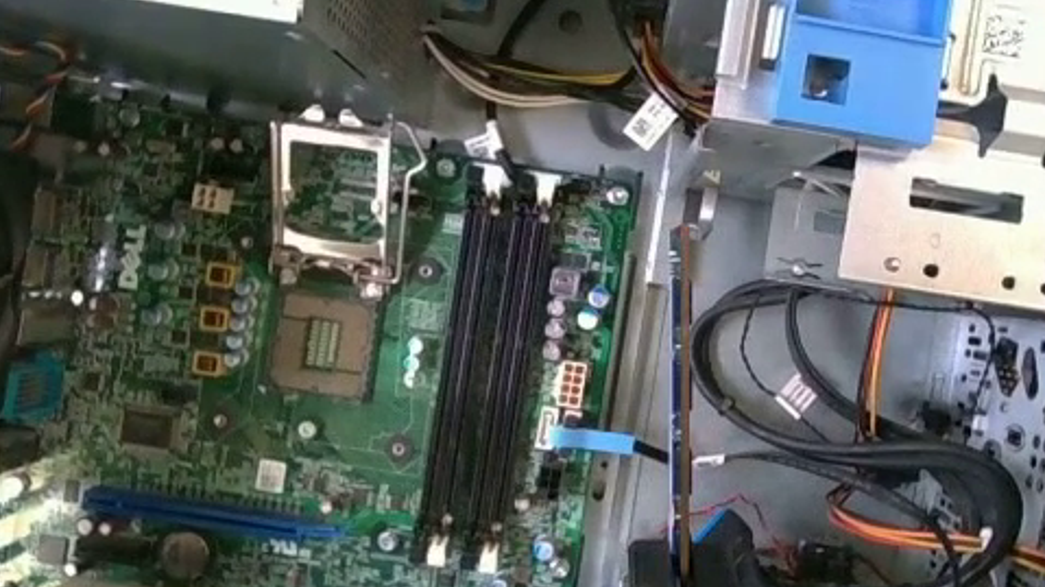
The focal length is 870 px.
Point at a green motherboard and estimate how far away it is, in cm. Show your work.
Location: (238, 391)
Edge pixels: (64, 390), (587, 463)
Apparent size = √((587 − 64)² + (463 − 390)²) = 528 px
Actual size ≈ 21.9 cm
Distance from the camera = focal length × actual size / apparent size = 870 × 21.9 / 528 = 36.1 cm
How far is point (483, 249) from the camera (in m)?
0.35
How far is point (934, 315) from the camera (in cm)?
37.3
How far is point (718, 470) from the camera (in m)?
0.37
